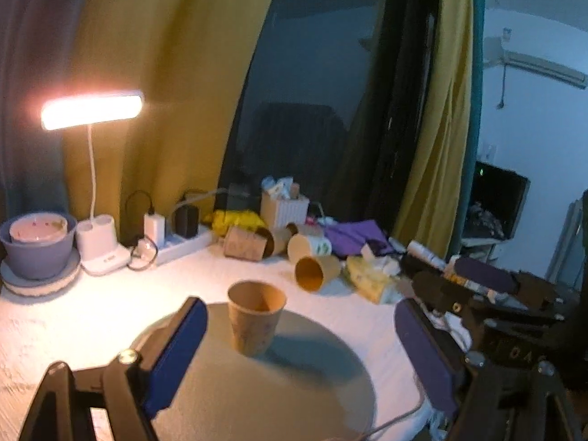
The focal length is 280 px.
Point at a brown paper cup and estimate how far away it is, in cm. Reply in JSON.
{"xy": [256, 304], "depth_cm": 36.6}
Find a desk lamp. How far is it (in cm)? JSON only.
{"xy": [103, 256], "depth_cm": 44.1}
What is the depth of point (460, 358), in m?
0.070
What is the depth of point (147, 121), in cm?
45.9
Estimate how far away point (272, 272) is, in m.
0.571
